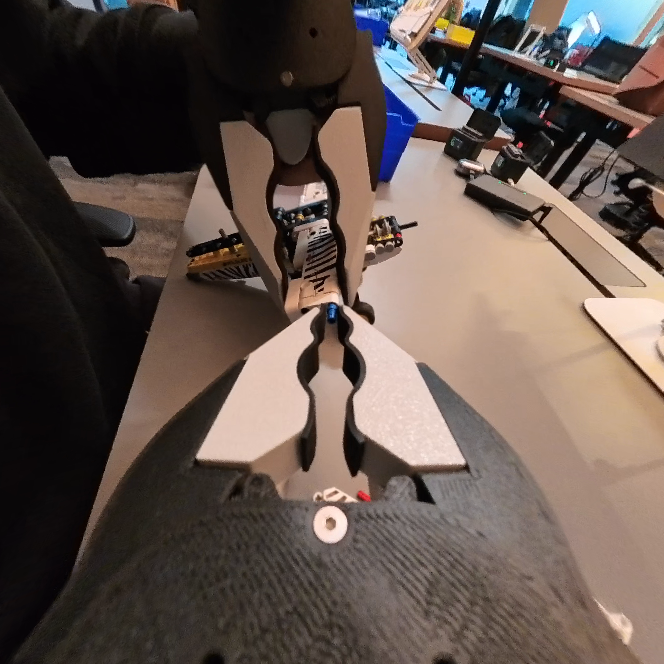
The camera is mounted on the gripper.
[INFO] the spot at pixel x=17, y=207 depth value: 177 mm.
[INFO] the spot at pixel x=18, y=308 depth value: 160 mm.
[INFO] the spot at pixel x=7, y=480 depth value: 157 mm.
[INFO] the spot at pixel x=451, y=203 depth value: 512 mm.
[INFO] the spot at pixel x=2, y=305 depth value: 153 mm.
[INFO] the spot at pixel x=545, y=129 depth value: 2208 mm.
